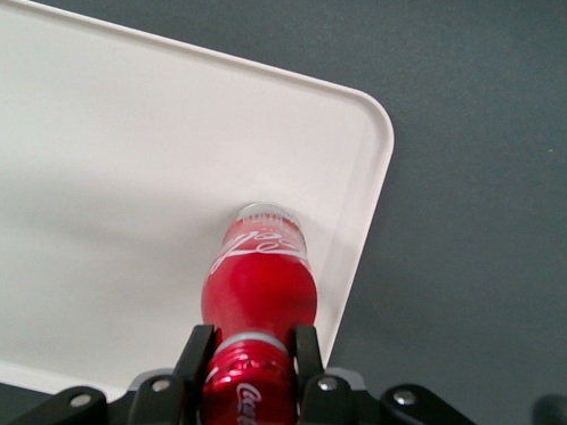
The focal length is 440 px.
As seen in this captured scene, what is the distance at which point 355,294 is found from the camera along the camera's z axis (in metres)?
0.310

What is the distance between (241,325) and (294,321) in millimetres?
21

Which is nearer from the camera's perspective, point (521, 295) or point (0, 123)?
point (0, 123)

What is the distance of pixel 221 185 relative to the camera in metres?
0.287

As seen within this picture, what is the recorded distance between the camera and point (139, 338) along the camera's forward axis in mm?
303

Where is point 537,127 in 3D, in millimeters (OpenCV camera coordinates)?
(172, -58, 297)

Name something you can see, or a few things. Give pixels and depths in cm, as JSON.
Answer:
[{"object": "tray", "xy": [79, 177], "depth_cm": 28.1}, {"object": "bottle", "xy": [258, 284], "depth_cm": 16.3}]

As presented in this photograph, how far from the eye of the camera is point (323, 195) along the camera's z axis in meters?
0.297

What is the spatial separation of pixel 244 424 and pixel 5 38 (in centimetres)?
27.1

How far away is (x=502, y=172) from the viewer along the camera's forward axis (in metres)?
0.301

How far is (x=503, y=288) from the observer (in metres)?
0.315

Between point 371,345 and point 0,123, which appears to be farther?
point 371,345

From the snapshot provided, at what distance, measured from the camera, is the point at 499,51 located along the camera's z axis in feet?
0.941

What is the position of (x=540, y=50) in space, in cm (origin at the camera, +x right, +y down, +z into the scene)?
(17.0, -10.7, 28.8)

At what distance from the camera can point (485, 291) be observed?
315 mm

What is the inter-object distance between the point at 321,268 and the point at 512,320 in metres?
0.145

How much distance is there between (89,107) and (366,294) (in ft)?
0.731
